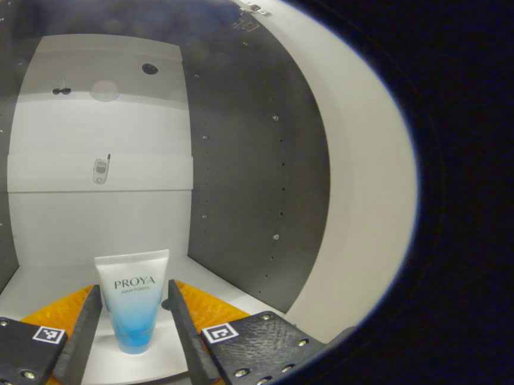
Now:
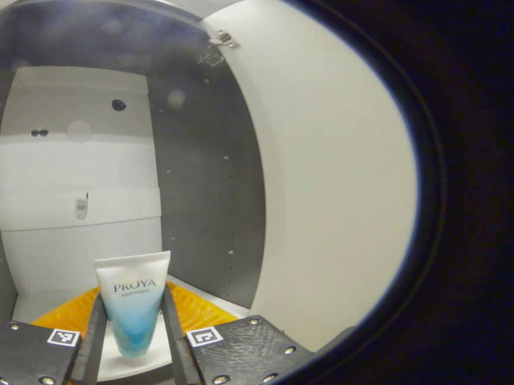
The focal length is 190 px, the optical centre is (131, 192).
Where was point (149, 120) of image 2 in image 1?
[184, 87]
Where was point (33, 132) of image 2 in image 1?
[54, 91]
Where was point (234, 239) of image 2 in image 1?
[279, 218]
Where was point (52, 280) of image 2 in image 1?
[59, 254]
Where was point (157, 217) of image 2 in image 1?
[187, 190]
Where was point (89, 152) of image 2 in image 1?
[115, 112]
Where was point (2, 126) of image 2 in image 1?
[23, 85]
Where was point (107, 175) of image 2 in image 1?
[134, 138]
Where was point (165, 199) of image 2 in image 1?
[199, 170]
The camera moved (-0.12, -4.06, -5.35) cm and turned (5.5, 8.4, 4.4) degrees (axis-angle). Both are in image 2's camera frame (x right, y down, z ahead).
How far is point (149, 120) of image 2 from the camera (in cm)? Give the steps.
Same point in image 1: (184, 87)
Lens distortion: too large to triangulate
Depth by eye: about 48.3 cm
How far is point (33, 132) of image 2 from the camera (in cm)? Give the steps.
Same point in image 1: (54, 91)
Lens distortion: too large to triangulate
Depth by eye: about 36.7 cm
